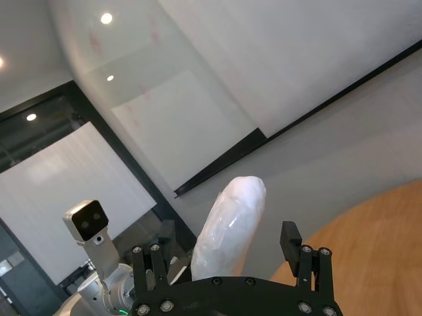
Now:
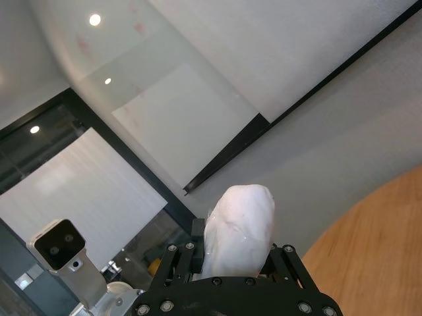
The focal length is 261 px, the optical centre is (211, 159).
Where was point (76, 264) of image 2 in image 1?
[99, 239]
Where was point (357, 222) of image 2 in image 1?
[335, 233]
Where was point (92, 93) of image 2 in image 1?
[96, 88]
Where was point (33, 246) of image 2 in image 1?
[69, 219]
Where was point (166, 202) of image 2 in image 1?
[155, 203]
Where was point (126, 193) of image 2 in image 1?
[117, 190]
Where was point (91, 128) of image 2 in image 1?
[89, 122]
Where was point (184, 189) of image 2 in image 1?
[174, 192]
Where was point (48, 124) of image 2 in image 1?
[46, 113]
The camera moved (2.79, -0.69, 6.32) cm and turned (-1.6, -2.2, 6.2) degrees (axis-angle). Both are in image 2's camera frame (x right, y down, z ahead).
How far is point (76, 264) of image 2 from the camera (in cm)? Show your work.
Match in image 1: (99, 239)
Lens distortion: small
Corrected for the turn = (99, 239) rotated by (1.6, 2.2, -6.2) degrees = (120, 241)
Shift in x = 120 - 76 = 44 px
Pixels from centre = 120 - 211 = -91 px
Depth = (focal length · move right - pixels from centre · move ahead) / shift = (261 · 2.79 - (-91) · 6.32) / 44 = (728.19 - (-575.12)) / 44 = 1303.31 / 44 = 29.6 cm
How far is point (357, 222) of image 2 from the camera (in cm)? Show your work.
Match in image 1: (335, 233)
Lens distortion: small
Corrected for the turn = (335, 233) rotated by (1.6, 2.2, -6.2) degrees = (354, 212)
Shift in y = 212 - 222 = -10 px
Pixels from centre = 212 - 159 = 53 px
Depth = (focal length · move down - pixels from centre · move ahead) / shift = (261 · (-0.69) - 53 · 6.32) / (-10) = (-180.09 - 334.96) / (-10) = -515.05 / (-10) = 51.5 cm
